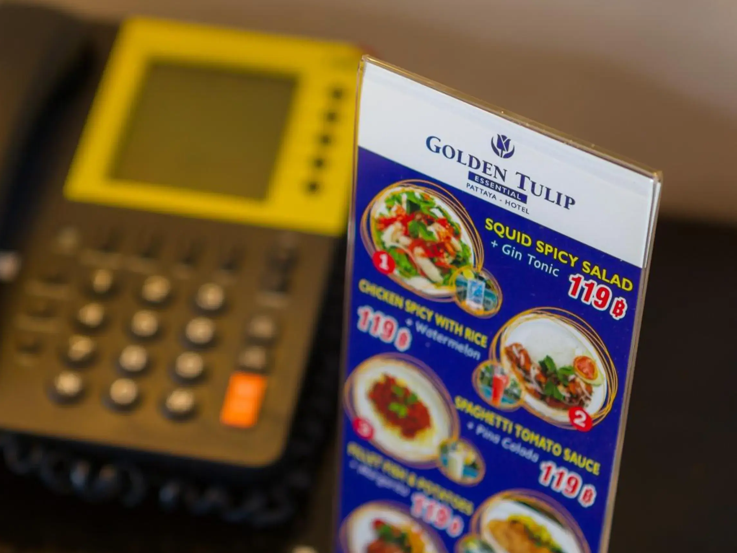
[INFO] the yellow display panel at <254, 94> width across: 10.5 cm
[INFO] true width of the phone lcd screen at <206, 130>: 6.8 cm
[INFO] the telephone keypad at <172, 329> grasp width: 10.6 cm
